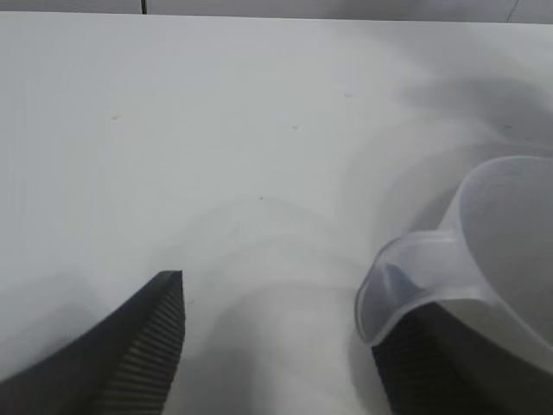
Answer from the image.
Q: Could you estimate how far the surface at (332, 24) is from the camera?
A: Maybe 36.7 cm.
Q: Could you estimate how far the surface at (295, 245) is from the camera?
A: Maybe 20.2 cm.
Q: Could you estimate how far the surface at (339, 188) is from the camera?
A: Maybe 23.4 cm.
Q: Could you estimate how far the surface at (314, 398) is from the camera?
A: Maybe 15.6 cm.
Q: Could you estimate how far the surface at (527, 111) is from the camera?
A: Maybe 31.3 cm.
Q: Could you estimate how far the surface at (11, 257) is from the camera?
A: Maybe 18.0 cm.
